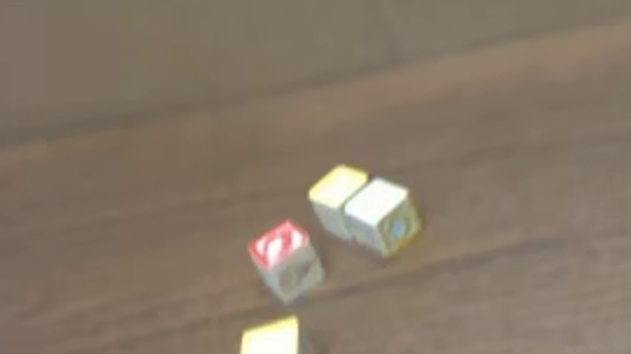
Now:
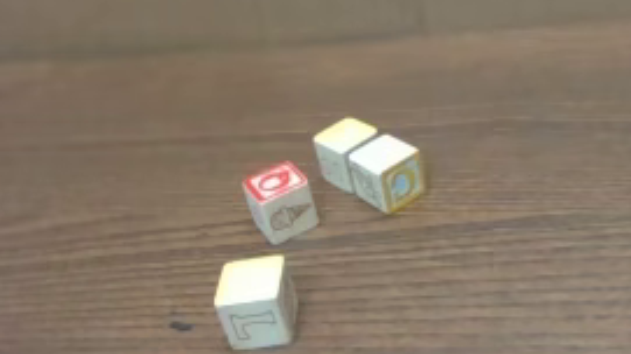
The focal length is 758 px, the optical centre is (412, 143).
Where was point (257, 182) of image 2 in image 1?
[261, 247]
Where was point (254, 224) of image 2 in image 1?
[265, 286]
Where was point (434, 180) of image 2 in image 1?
[429, 217]
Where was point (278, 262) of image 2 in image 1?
[292, 324]
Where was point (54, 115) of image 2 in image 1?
[57, 197]
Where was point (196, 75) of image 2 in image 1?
[188, 137]
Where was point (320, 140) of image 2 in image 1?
[314, 196]
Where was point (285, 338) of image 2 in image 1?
out of view
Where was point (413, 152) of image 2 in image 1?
[405, 195]
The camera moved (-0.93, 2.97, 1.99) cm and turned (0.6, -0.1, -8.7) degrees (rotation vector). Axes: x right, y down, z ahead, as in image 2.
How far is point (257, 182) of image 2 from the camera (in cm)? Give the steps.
Same point in image 1: (261, 247)
Lens distortion: small
Corrected for the turn = (261, 247) rotated by (-0.6, 0.1, 8.7) degrees = (248, 231)
Shift in y = 231 − 182 = 49 px
Pixels from centre = 231 − 143 = 88 px
Depth = (focal length × move down − pixels from centre × move ahead) ÷ shift = (758 × 2.97 − 88 × 1.99) ÷ 49 = (2251.26 − 175.12) ÷ 49 = 2076.14 ÷ 49 = 42.4 cm
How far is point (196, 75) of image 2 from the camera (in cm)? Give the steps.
Same point in image 1: (188, 137)
Lens distortion: small
Corrected for the turn = (188, 137) rotated by (-0.6, 0.1, 8.7) degrees = (192, 111)
Shift in y = 111 − 75 = 36 px
Pixels from centre = 111 − 143 = -32 px
Depth = (focal length × move down − pixels from centre × move ahead) ÷ shift = (758 × 2.97 − (-32) × 1.99) ÷ 36 = (2251.26 − (-63.68)) ÷ 36 = 2314.94 ÷ 36 = 64.3 cm
